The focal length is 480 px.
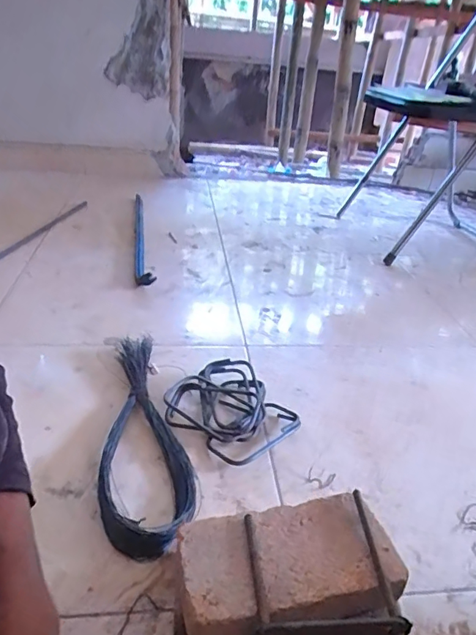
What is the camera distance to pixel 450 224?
169.6 cm

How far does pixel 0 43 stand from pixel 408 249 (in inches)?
53.75

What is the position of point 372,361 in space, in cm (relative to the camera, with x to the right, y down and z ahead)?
(26.1, 8.5, 93.8)

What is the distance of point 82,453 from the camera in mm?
679

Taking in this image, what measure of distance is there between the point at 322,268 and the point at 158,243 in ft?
1.478

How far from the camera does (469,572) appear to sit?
571 mm

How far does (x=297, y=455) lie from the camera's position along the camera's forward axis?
714 millimetres

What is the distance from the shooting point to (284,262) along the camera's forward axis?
127.2 cm

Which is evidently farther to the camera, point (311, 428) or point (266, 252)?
point (266, 252)

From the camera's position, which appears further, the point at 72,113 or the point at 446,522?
the point at 72,113

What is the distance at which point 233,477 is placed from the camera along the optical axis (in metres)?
0.660

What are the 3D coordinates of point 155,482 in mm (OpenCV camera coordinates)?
(-108, 217, 637)

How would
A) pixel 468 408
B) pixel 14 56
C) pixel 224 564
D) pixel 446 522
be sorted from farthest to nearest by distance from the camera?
pixel 14 56
pixel 468 408
pixel 446 522
pixel 224 564

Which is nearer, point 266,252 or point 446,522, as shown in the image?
point 446,522

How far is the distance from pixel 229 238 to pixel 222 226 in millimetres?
69

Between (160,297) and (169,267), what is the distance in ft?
0.500

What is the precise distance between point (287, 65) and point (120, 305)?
2.107 m

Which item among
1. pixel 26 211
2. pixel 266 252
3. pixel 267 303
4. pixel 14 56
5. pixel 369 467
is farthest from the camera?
pixel 26 211

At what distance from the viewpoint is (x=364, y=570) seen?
458 millimetres

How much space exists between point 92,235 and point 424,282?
0.917 meters

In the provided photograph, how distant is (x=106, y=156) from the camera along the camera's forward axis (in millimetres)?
1616

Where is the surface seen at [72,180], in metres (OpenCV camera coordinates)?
(-0.564, -0.466, 1.654)

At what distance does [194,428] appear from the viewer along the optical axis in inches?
28.16
